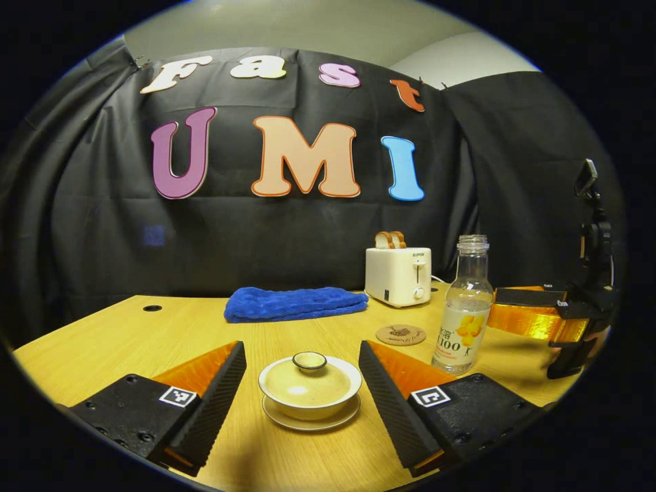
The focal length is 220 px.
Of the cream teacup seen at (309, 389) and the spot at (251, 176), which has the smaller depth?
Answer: Looking at the cream teacup seen at (309, 389) and the spot at (251, 176), what sits nearer the lens is the cream teacup seen at (309, 389).
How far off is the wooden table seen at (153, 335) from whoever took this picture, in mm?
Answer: The wooden table seen at (153, 335) appears at a camera distance of 270mm.
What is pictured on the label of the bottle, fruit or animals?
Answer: Fruit
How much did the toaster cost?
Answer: Can't tell from the photo
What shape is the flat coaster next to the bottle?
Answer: Round
